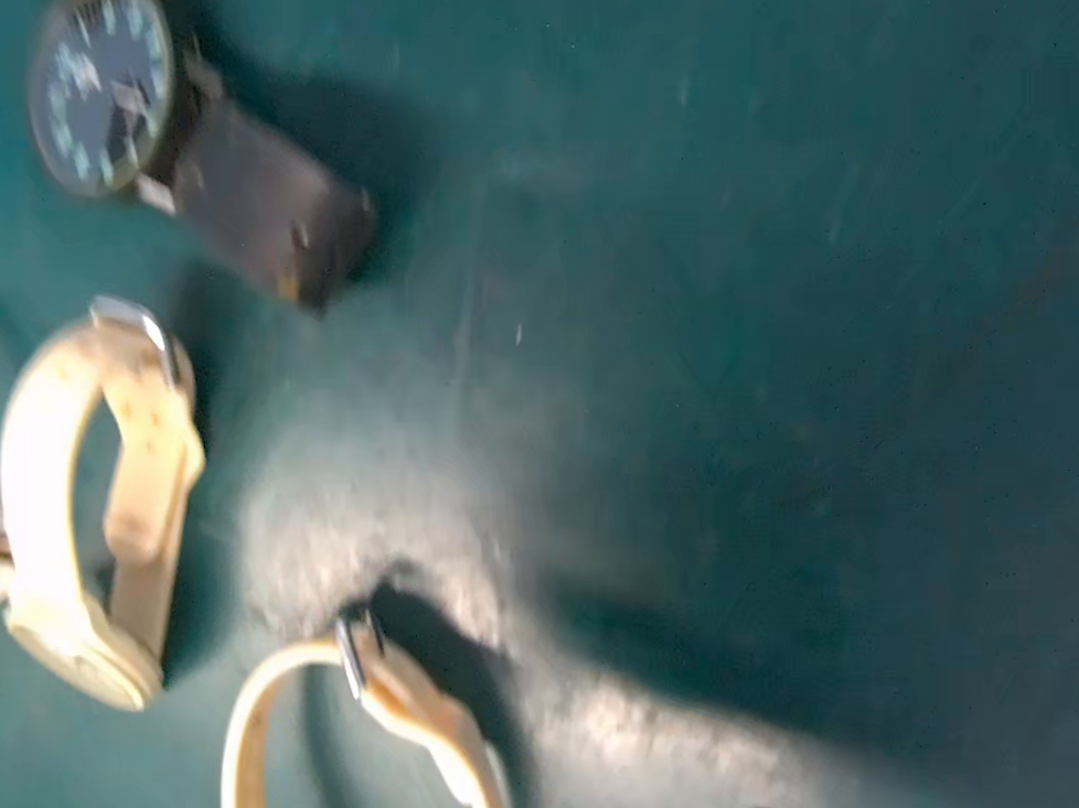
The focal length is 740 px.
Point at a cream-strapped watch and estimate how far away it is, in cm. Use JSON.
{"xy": [108, 357], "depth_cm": 13.4}
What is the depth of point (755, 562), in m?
0.13
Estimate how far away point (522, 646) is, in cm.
14.5
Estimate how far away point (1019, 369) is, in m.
0.12
